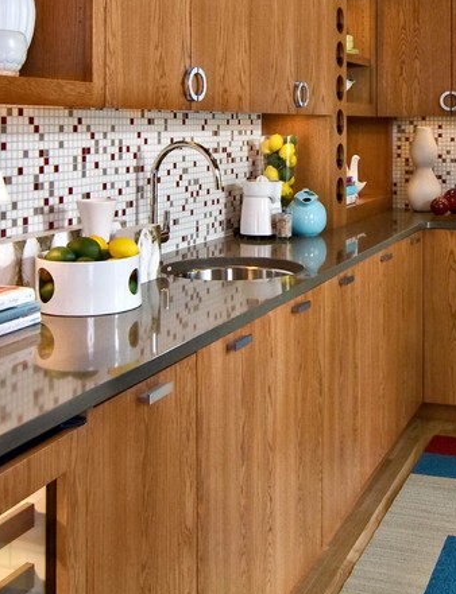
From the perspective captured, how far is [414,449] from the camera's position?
162 inches

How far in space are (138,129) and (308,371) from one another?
0.92m

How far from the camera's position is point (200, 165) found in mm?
3507

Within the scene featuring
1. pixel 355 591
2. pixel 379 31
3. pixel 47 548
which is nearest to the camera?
pixel 47 548

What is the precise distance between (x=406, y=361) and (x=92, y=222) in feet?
6.97

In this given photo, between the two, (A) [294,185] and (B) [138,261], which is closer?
(B) [138,261]

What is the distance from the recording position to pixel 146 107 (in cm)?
252

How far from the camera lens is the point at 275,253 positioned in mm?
3299

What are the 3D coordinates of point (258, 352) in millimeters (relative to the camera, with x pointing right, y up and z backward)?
(75, -134, -2391)

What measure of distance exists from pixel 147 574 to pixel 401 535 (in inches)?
62.2

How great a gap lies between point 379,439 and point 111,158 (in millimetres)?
1548

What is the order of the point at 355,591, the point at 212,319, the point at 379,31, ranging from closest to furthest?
the point at 212,319, the point at 355,591, the point at 379,31

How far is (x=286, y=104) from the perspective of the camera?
3487 millimetres

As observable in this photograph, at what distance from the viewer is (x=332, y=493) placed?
3.09m

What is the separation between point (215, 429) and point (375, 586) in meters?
1.02

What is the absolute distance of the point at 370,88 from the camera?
15.5ft

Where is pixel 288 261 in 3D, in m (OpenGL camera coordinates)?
(0.19, 0.11, -3.08)

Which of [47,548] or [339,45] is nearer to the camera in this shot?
[47,548]

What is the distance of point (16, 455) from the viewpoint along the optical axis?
1.42 meters

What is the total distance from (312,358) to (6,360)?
47.6 inches

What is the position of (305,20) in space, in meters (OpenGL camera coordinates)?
(0.29, 1.03, -3.67)

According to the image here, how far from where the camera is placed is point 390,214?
475 cm

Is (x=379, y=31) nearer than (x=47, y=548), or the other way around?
(x=47, y=548)
